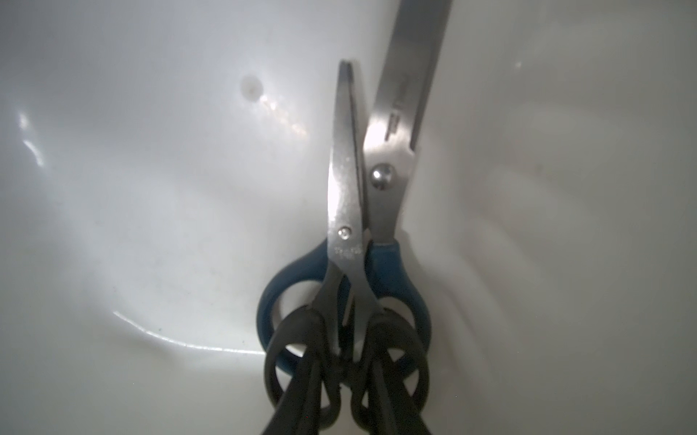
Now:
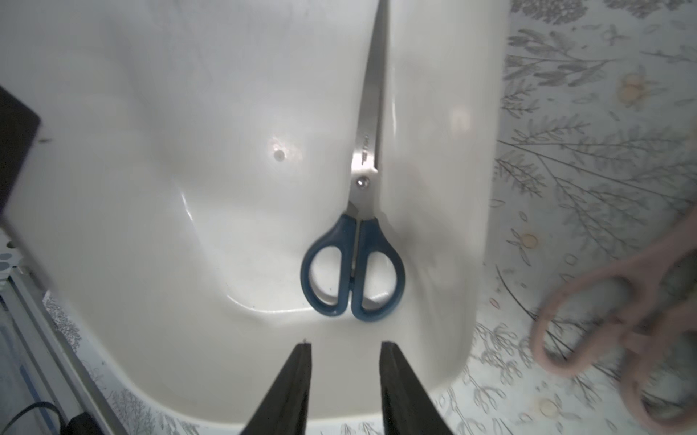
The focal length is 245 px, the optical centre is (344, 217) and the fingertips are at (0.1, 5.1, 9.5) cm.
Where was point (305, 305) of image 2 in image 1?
[247, 347]
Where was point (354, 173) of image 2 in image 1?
[368, 155]
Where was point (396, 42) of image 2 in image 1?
out of view
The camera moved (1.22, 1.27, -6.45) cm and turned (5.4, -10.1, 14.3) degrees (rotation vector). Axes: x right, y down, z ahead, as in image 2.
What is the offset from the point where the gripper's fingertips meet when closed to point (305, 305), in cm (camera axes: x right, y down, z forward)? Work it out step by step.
Match in image 1: (247, 347)
Lens distortion: small
With the camera's turn undone = (247, 347) rotated by (-5.4, 10.1, -14.3) degrees = (327, 387)
Shift in y = 387 - 305 = 82 px
Pixels from centre = 387 - 217 = 170 px
Depth = (focal length * move down - pixels from centre * move ahead) / shift = (245 * 1.27 - 170 * (-6.45)) / 82 = (311.15 - (-1096.5)) / 82 = 1407.65 / 82 = 17.2 cm
Right of the camera ~ -2.8 cm
Down from the camera ~ 5.7 cm
From the fingertips = (right, down, depth) - fingertips = (-2.8, 5.7, 17.2) - (0.1, 5.1, 9.5) = (-2.9, 0.6, 7.7) cm
Would closing now pinch that exact spot? no
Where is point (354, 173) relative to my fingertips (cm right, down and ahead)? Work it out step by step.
Match in image 1: (368, 155)
Lens distortion: small
With the camera's turn undone = (368, 155) rotated by (-5.4, 10.1, -14.3) degrees = (398, 168)
Shift in x = 398 - 354 = 44 px
Pixels from centre = 398 - 344 = 54 px
Depth = (focal length * move right - pixels from centre * move ahead) / shift = (245 * 1.22 - 54 * (-6.45)) / 44 = (298.9 - (-348.3)) / 44 = 647.2 / 44 = 14.7 cm
Right of the camera = (x - centre x) * depth / focal length = (354 - 344) * 14.7 / 245 = 0.6 cm
Down from the camera = (y - centre y) * depth / focal length = (173 - 217) * 14.7 / 245 = -2.6 cm
From the fingertips = (right, down, depth) - fingertips = (0.6, -2.6, 14.7) - (0.1, 5.1, 9.5) = (0.5, -7.7, 5.2) cm
Would closing now pinch that exact spot? no
